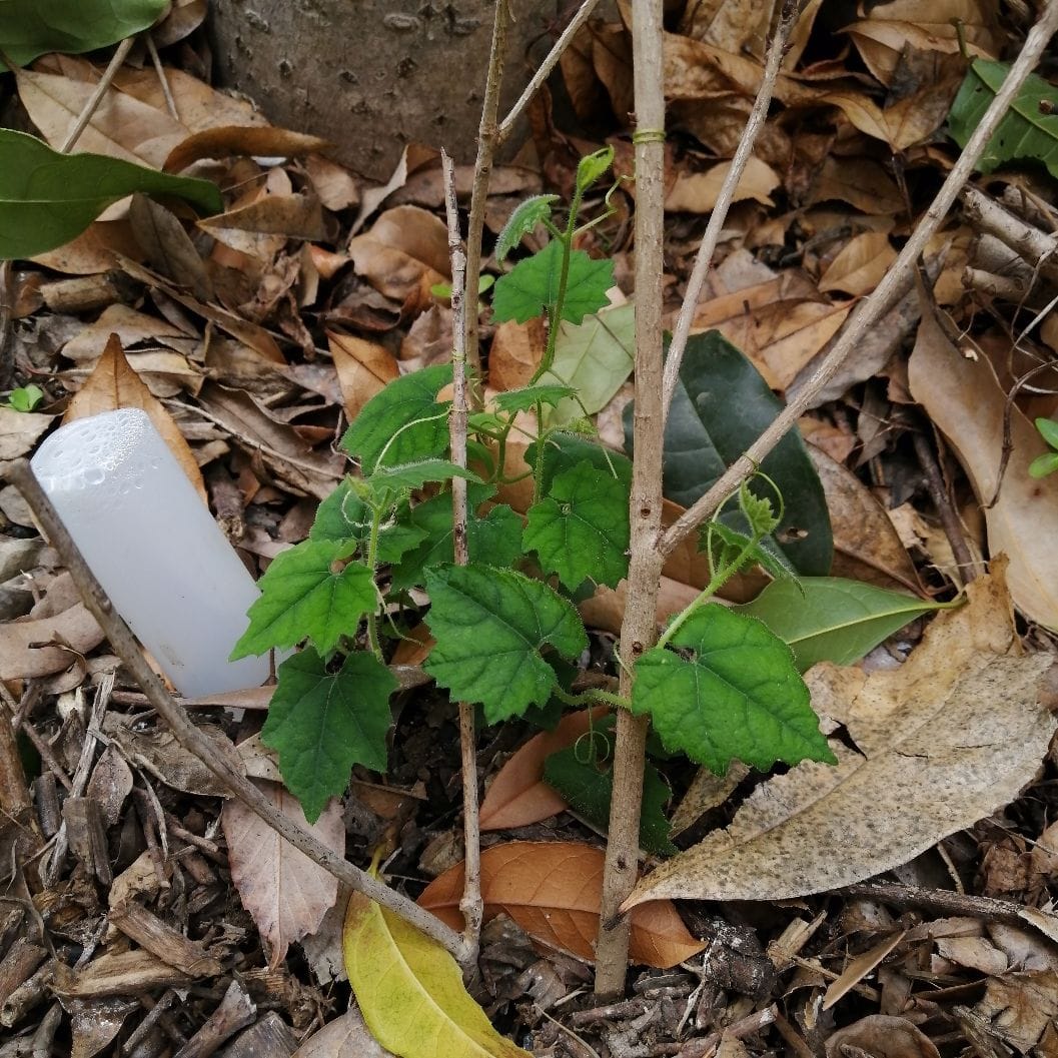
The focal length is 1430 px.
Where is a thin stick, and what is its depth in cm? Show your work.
Pixel: (460, 557)
Endpoints: (447, 156), (473, 957)
Apparent size = √((473 - 447)² + (957 - 156)²) = 801 px
Physical size ≈ 32.5 cm
Depth = focal length · physical size / apparent size = 1430 · 32.5 / 801 = 58.0 cm
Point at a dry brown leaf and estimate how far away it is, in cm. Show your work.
Pixel: (559, 901)
Endpoints: (446, 871), (703, 945)
Apparent size = √((703 - 446)² + (945 - 871)²) = 267 px
Physical size ≈ 10.9 cm
Depth = focal length · physical size / apparent size = 1430 · 10.9 / 267 = 58.4 cm
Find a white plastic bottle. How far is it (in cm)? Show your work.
Pixel: (153, 549)
Endpoints: (75, 421), (238, 688)
Apparent size = √((238 - 75)² + (688 - 421)²) = 313 px
Physical size ≈ 13.0 cm
Depth = focal length · physical size / apparent size = 1430 · 13.0 / 313 = 59.4 cm
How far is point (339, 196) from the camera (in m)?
0.83
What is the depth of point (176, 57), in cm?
83.9
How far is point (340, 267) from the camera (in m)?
0.81
